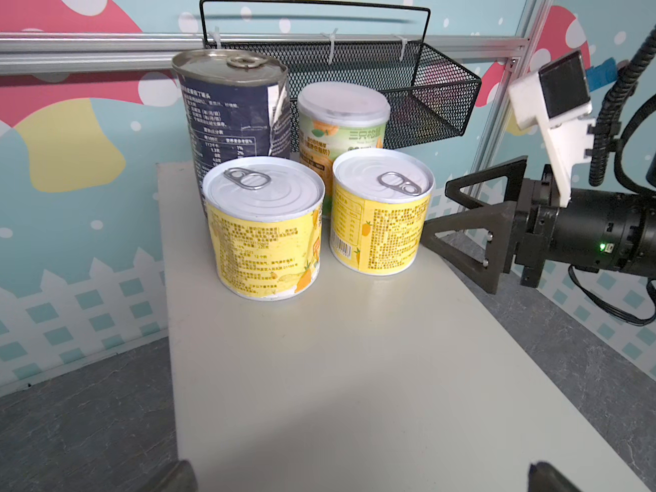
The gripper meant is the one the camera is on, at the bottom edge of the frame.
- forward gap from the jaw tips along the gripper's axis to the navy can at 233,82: 7.1 inches
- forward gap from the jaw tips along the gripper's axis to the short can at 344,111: 8.7 inches
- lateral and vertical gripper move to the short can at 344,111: 0.3 inches left / 3.4 inches up
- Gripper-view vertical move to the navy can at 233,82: up
